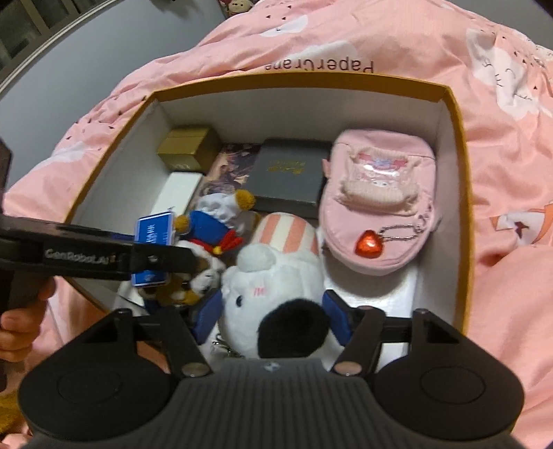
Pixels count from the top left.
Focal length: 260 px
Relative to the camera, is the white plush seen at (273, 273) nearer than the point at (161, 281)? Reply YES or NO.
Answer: YES
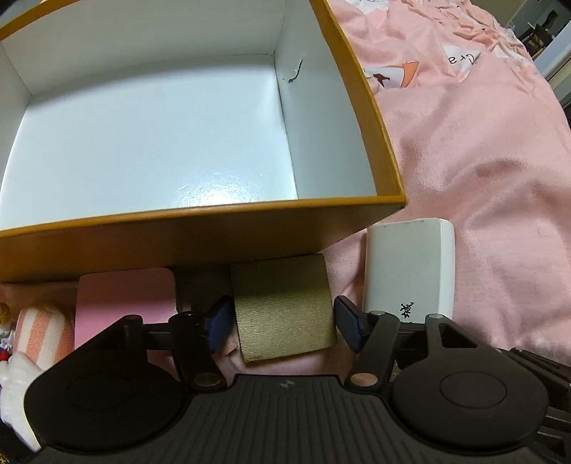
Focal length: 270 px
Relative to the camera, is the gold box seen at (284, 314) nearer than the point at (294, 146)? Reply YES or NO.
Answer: YES
